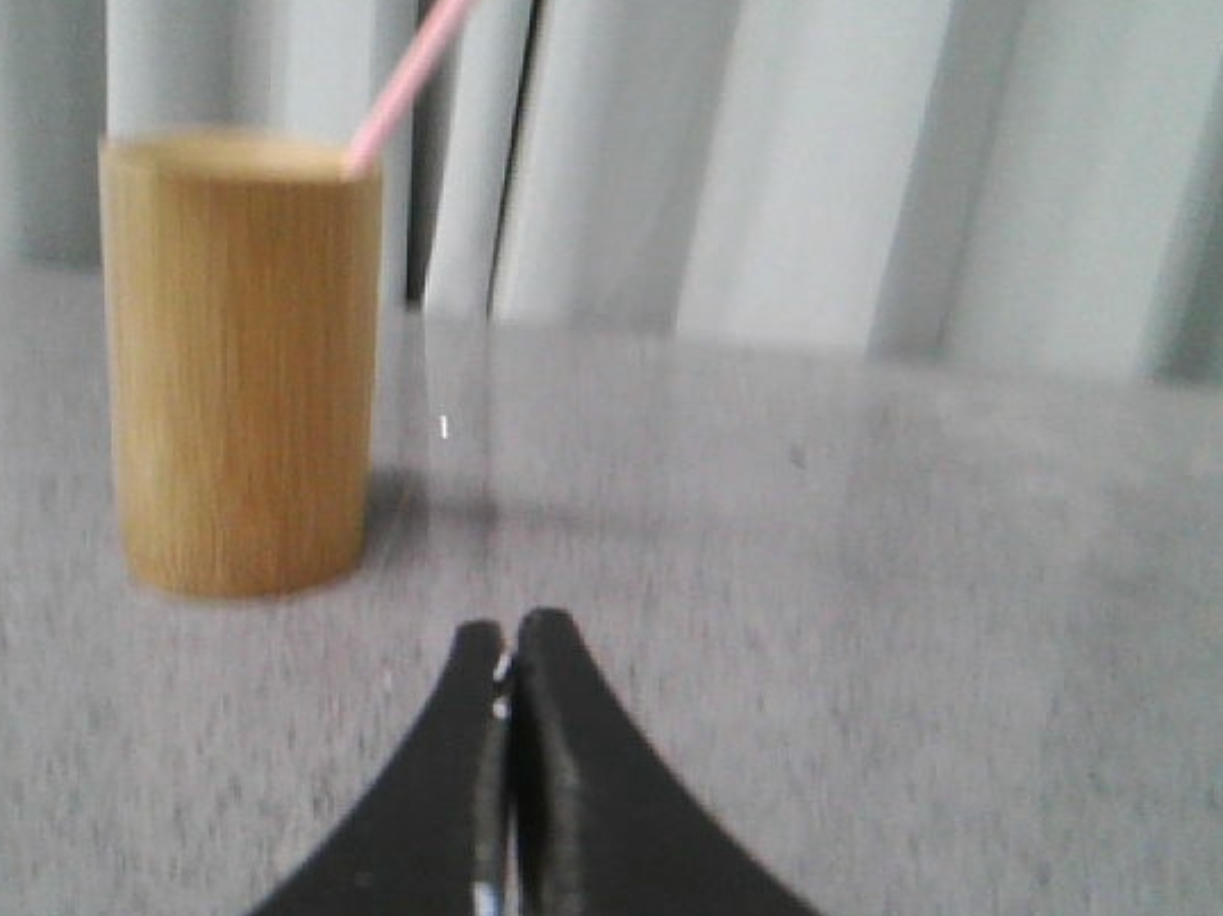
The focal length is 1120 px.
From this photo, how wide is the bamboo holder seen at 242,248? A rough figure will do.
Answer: 8 centimeters
